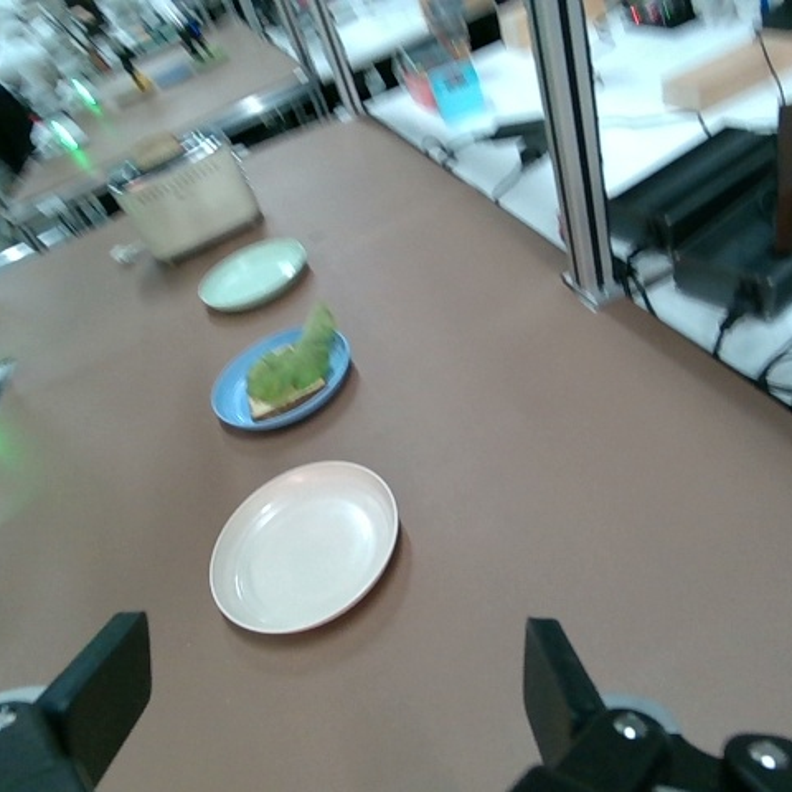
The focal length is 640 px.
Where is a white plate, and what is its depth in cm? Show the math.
Position in the image: (306, 545)
Opposite edges: (213, 593), (395, 502)
Size in pixels = √((395 − 213)² + (593 − 502)²) = 203 px
Actual size ≈ 19.6 cm
Depth = focal length × actual size ÷ size in pixels = 640 × 19.6 ÷ 203 = 61.8 cm
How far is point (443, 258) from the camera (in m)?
0.99
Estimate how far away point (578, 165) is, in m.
0.69
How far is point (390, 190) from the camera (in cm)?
124.8
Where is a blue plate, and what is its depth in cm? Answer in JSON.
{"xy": [228, 391], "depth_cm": 87.1}
